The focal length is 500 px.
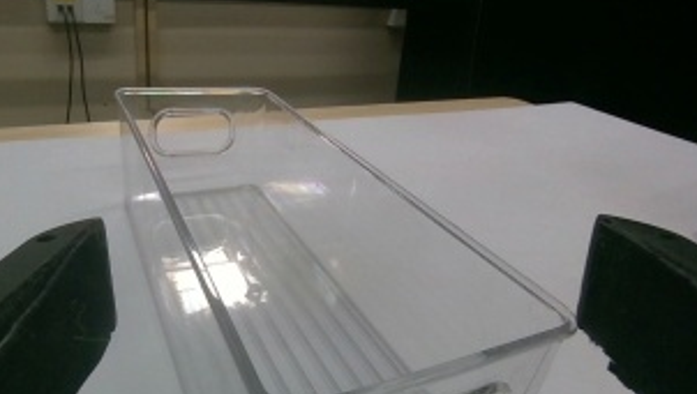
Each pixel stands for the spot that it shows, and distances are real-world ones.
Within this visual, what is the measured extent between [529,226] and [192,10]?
53.78 inches

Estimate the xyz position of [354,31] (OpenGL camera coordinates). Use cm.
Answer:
(1.5, 59.9, -182.4)

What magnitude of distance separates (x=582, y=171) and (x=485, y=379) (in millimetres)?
407

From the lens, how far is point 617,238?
3.46 inches

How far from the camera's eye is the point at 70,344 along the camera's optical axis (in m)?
0.073

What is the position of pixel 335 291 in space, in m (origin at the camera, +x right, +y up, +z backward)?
(-0.007, -0.051, -0.268)

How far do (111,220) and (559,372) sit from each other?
26.4cm

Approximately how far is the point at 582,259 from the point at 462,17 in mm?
1317

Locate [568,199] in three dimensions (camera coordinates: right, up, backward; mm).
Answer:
(181, -2, -435)

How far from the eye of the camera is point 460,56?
5.208ft

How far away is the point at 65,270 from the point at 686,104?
1307 mm

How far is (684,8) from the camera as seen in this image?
1.118 meters

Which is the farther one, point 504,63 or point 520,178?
point 504,63

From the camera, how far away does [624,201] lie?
44.5 centimetres

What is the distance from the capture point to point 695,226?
1.384ft

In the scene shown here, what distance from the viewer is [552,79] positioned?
1.402 m

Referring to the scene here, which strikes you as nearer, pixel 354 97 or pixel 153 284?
pixel 153 284

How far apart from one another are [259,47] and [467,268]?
5.185 ft

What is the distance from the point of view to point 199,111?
315 millimetres

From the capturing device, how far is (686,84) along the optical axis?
1122 mm

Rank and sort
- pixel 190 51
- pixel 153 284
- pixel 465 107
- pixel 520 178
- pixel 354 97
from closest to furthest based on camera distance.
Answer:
pixel 153 284 < pixel 520 178 < pixel 465 107 < pixel 190 51 < pixel 354 97

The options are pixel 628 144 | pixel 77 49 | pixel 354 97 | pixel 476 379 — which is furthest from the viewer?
pixel 354 97

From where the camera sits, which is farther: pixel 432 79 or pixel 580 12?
pixel 432 79
